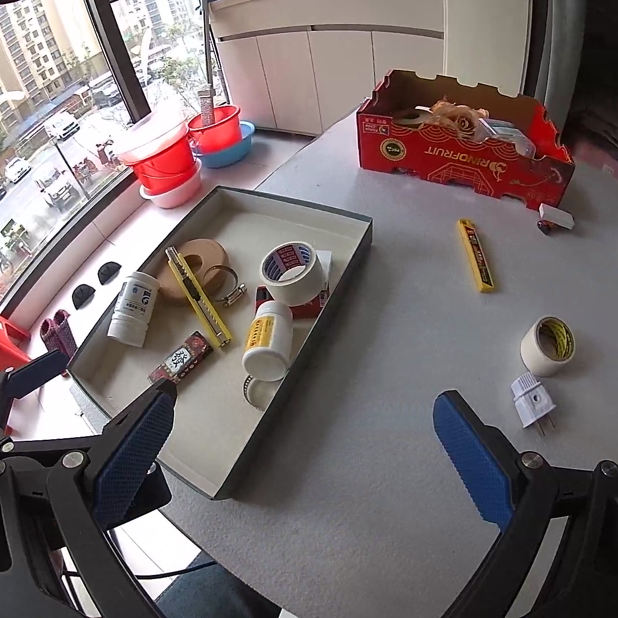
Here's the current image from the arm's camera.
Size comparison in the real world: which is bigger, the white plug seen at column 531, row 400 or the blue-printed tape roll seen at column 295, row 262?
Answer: The blue-printed tape roll.
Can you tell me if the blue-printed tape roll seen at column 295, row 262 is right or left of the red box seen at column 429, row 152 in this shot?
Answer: Left.
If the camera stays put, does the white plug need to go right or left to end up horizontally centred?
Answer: Left.
